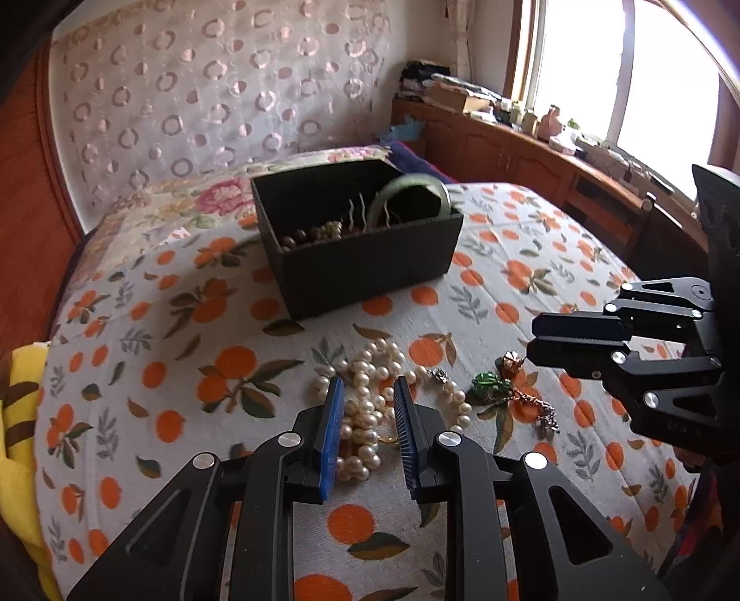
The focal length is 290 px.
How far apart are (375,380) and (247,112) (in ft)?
6.640

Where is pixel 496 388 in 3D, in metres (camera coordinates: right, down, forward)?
(0.078, 0.045, 0.158)

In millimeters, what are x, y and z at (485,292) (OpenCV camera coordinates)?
(93, -18, 216)

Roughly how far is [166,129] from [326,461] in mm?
2093

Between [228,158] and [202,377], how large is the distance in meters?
2.006

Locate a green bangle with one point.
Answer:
(416, 192)

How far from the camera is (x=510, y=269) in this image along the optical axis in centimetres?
23.9

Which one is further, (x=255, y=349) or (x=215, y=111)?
(x=215, y=111)

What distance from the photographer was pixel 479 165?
4.580 feet

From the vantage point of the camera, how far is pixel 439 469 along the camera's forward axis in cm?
7.1

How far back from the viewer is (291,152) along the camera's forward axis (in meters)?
1.777

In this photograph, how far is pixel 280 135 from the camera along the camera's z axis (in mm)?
1641

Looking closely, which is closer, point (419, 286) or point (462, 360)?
point (462, 360)

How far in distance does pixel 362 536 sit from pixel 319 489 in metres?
0.068

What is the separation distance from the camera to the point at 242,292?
0.656 ft

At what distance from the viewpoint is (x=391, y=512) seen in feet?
0.364

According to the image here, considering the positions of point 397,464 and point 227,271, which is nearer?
point 397,464

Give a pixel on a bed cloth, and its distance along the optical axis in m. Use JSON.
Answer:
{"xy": [139, 333], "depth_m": 0.167}

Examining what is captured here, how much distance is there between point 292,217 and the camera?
24.9 centimetres
